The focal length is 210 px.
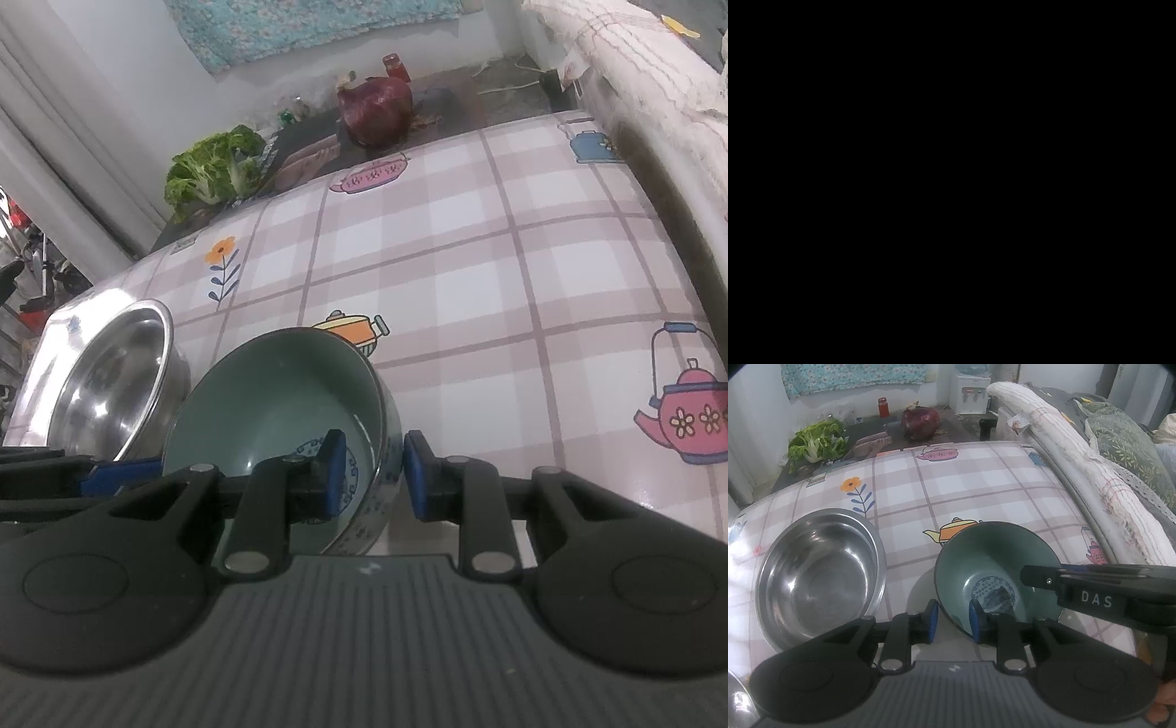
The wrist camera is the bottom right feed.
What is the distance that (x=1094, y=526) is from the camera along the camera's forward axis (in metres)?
0.29

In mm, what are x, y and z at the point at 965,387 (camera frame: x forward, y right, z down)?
(1227, 92, -1286)

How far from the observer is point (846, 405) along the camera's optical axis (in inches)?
50.67

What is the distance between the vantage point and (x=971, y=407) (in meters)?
1.41

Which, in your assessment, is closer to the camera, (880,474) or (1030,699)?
(1030,699)

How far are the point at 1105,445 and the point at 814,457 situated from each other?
0.64m

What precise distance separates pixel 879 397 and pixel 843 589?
185.1cm

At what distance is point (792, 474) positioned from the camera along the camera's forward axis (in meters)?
0.40

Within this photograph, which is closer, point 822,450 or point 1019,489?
point 1019,489

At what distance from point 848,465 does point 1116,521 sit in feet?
1.53

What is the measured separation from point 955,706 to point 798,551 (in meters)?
0.25

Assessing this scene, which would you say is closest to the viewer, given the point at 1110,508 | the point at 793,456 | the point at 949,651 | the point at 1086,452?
the point at 949,651

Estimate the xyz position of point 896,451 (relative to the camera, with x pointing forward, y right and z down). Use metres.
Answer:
(0.432, -0.135, -0.240)

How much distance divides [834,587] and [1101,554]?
1.180 feet

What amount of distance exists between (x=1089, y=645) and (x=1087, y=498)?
31.9 centimetres

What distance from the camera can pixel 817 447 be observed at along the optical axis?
1.220 feet

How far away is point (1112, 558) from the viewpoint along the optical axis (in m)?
0.25

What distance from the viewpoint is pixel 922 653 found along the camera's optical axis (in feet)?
0.60

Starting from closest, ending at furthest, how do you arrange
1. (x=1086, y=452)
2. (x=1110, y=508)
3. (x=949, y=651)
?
(x=949, y=651)
(x=1110, y=508)
(x=1086, y=452)

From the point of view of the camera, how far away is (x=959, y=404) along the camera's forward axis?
1.38 meters

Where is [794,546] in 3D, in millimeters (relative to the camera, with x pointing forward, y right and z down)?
(198, -191, -10)

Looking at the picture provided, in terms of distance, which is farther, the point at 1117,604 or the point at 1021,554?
the point at 1021,554

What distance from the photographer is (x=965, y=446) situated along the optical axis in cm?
35.7
